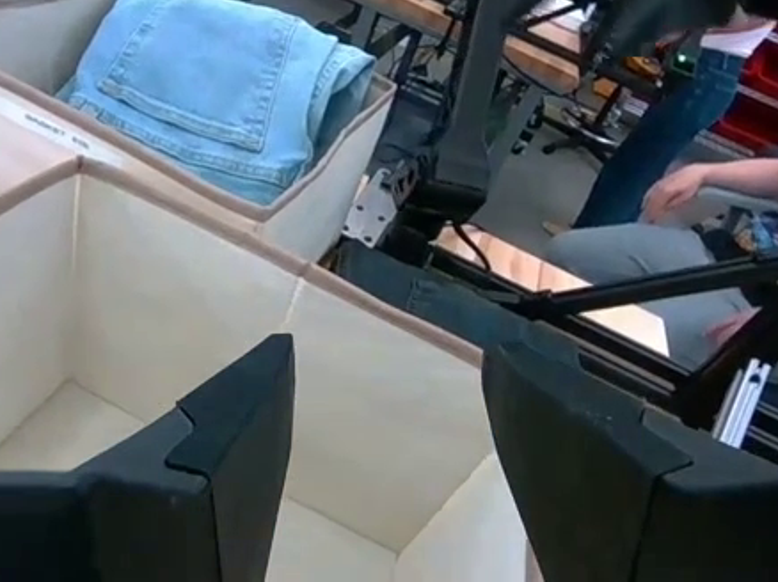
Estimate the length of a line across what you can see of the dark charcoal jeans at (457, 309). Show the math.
Actual size ~ 25.8 cm
Endpoints: (340, 255), (578, 366)
Size in the image = sqrt((578 - 340)**2 + (366 - 255)**2) = 263 px
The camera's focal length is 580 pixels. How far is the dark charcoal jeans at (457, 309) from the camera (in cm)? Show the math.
Depth = focal length * actual size / size in the image = 580 * 25.8 / 263 = 56.9 cm
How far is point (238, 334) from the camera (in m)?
0.341
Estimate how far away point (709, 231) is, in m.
1.407
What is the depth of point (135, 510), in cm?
4.3
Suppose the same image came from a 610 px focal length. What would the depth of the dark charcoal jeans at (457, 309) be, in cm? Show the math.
Depth = focal length * actual size / size in the image = 610 * 25.8 / 263 = 59.8 cm
